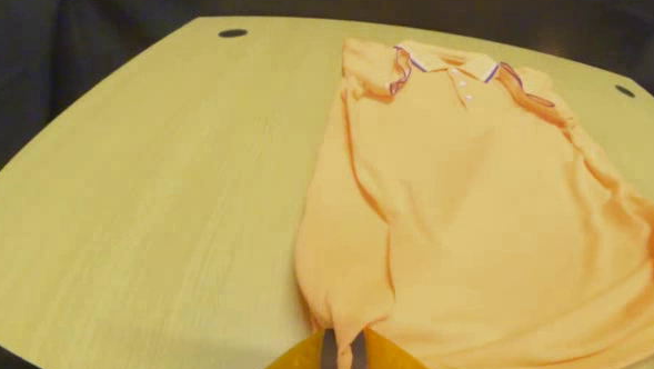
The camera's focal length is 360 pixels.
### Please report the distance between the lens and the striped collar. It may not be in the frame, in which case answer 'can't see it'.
It's roughly 508 millimeters from the lens.

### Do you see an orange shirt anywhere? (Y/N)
Y

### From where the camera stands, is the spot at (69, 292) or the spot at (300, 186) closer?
That's the spot at (69, 292).

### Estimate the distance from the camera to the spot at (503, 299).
Maybe 213 millimeters.

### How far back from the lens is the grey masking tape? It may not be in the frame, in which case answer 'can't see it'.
can't see it

